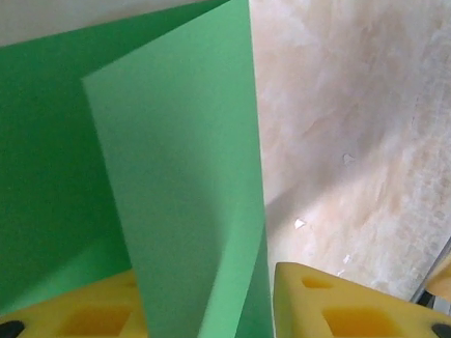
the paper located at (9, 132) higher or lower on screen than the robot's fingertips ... higher
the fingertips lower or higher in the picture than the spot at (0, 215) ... lower
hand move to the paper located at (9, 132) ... left: 4.5 centimetres, then up: 3.5 centimetres, then forward: 0.6 centimetres
